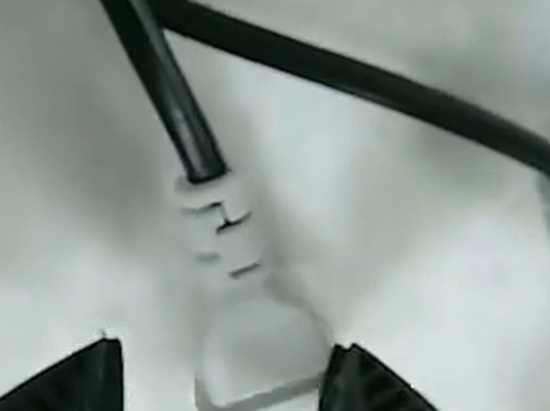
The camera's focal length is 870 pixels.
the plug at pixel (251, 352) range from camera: 5.0 inches
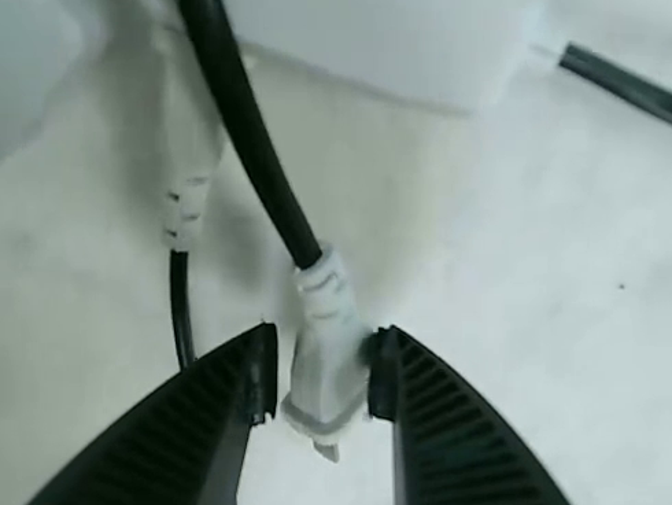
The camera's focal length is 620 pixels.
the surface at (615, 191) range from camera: 4.7 inches
